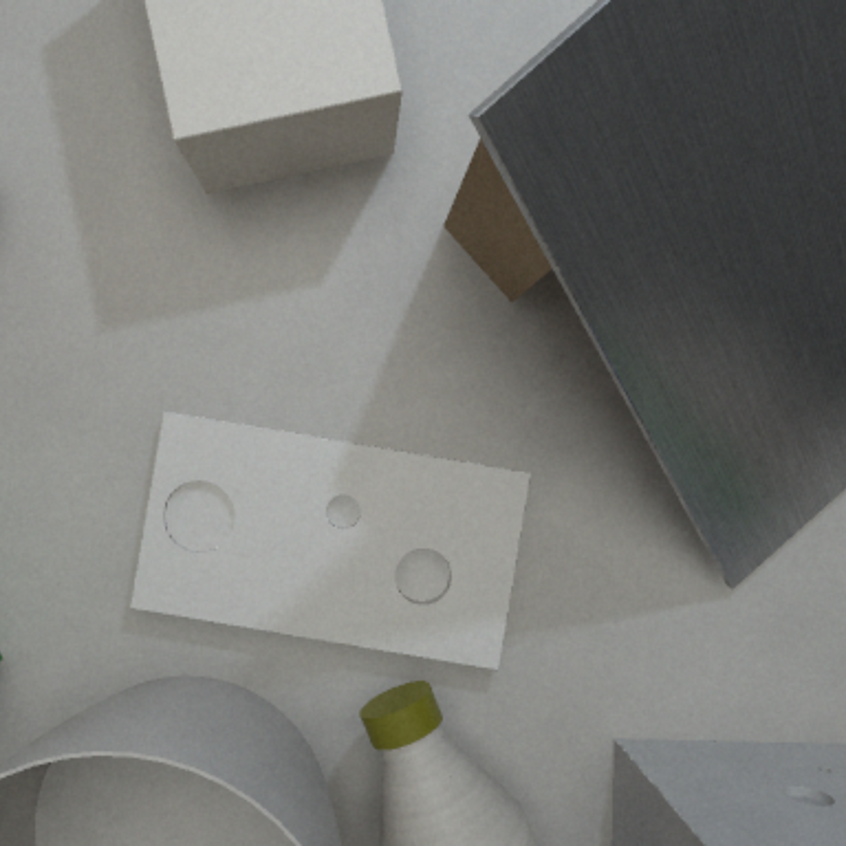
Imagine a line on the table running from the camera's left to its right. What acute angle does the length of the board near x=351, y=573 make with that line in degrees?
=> 9
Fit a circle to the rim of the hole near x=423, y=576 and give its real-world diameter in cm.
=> 2.4
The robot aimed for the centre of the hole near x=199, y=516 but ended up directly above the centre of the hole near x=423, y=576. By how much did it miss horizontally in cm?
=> 9.7
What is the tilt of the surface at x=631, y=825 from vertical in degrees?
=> 0
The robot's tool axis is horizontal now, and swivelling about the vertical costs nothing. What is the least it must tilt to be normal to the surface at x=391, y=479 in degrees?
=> 90
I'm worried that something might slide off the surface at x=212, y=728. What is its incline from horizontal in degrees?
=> 86
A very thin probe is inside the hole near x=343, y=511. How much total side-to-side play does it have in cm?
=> 1.5
